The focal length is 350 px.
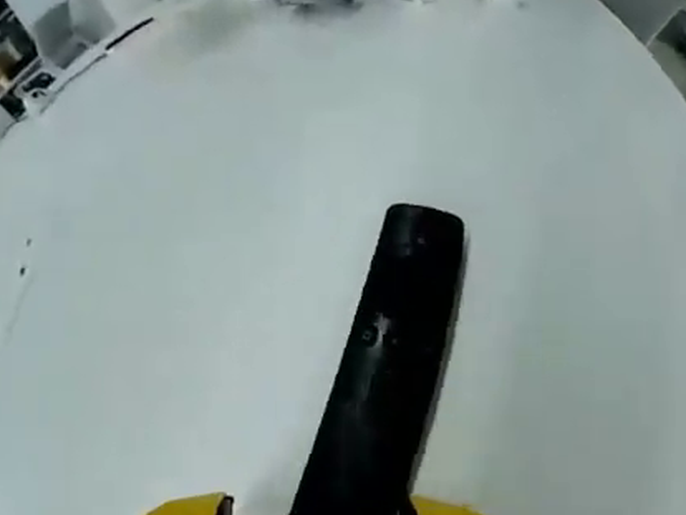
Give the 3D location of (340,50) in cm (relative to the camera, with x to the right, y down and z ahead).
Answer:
(0.1, -18.9, 27.7)

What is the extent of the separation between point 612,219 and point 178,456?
0.850ft

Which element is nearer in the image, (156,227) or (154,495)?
(154,495)

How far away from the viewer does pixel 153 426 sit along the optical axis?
0.432 ft

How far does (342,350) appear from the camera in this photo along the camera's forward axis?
14.1 centimetres

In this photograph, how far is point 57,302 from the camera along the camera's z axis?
0.594ft

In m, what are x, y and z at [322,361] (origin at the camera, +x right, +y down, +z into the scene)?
(-0.008, 0.043, 0.139)

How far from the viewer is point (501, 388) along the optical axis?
12.4 centimetres

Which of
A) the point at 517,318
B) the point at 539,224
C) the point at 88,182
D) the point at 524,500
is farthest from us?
the point at 88,182

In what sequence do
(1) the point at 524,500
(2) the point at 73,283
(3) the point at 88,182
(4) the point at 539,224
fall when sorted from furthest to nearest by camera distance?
1. (3) the point at 88,182
2. (2) the point at 73,283
3. (4) the point at 539,224
4. (1) the point at 524,500

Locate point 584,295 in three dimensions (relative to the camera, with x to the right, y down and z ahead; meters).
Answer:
(0.116, 0.012, 0.139)

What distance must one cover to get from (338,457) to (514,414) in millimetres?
72

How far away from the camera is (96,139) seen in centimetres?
28.2

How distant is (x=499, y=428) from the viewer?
116 millimetres

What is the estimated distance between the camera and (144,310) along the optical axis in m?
0.17

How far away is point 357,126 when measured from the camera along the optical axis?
21.3 centimetres

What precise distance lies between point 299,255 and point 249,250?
0.089 feet

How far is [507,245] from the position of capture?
0.16 m

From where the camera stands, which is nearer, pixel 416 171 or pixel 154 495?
pixel 154 495

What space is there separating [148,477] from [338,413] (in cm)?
9.9

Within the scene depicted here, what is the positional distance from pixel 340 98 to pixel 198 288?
0.16 m

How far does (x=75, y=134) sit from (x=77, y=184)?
128 millimetres

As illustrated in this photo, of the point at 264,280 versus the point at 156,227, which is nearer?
the point at 264,280
